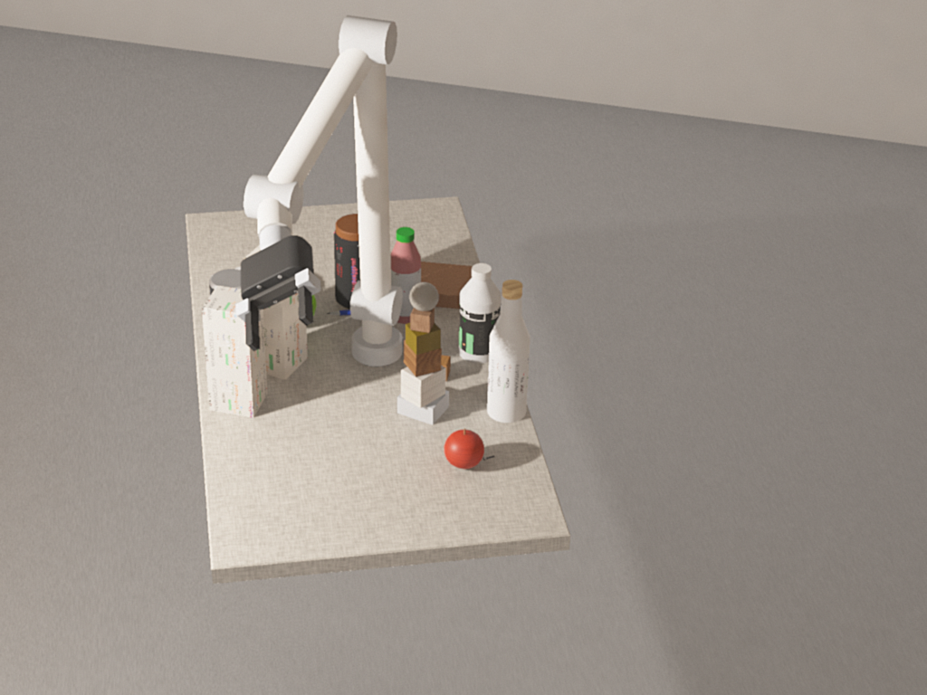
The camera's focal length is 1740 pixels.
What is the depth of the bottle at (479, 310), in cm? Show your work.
True size ~ 16.6 cm
Edges: (477, 362), (482, 263)
Apparent size = sqrt((482 - 477)**2 + (362 - 263)**2) = 99 px
Depth = focal length * true size / apparent size = 1740 * 16.6 / 99 = 291.8 cm
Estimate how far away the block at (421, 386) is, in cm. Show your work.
True size ~ 6.7 cm
Edges: (401, 386), (444, 386)
Apparent size = 444 - 401 = 43 px
Depth = focal length * true size / apparent size = 1740 * 6.7 / 43 = 271.1 cm
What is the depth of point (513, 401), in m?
2.650
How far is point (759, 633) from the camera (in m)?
3.256
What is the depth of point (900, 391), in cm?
390.4
